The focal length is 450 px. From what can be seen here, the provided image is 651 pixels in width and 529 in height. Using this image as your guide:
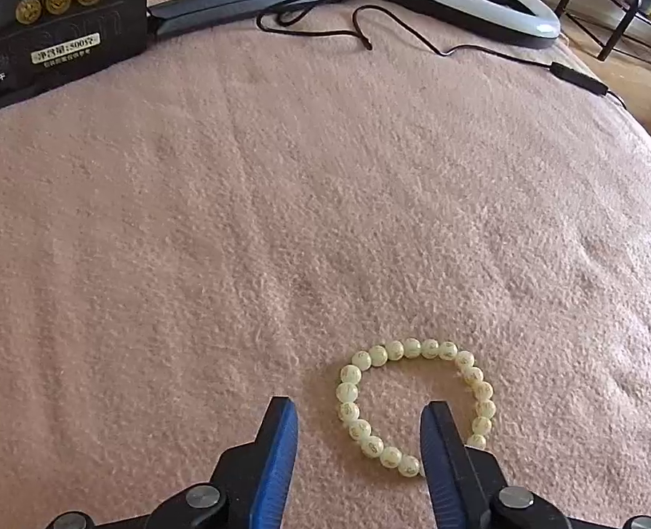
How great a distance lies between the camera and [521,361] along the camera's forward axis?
0.596 feet

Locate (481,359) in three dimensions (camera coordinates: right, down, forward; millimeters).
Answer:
(66, 40, 179)

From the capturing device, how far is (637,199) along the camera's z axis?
27.9cm

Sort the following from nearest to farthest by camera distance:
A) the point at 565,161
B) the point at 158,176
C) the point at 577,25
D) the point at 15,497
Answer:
the point at 15,497
the point at 158,176
the point at 565,161
the point at 577,25

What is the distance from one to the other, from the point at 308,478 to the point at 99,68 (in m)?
0.27

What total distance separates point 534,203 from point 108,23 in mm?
286

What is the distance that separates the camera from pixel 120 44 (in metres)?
0.25

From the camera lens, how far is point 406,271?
0.646 ft

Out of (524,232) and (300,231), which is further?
(524,232)

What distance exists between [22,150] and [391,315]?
210mm

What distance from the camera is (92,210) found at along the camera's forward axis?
0.606 feet

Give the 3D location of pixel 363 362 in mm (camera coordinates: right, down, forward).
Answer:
(14, 37, 165)

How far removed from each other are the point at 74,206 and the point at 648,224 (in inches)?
14.23

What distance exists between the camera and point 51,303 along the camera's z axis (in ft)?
0.51

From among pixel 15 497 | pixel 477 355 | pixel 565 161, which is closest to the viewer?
pixel 15 497

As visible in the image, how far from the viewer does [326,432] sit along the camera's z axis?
15.1cm

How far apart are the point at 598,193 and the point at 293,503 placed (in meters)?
0.27

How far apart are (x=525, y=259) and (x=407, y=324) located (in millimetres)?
83

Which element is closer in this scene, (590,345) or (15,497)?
(15,497)

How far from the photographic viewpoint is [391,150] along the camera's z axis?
24.4cm

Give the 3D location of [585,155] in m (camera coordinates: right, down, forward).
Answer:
(0.195, -0.087, 0.294)

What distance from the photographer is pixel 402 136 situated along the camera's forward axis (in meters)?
0.25

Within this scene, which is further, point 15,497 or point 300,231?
point 300,231
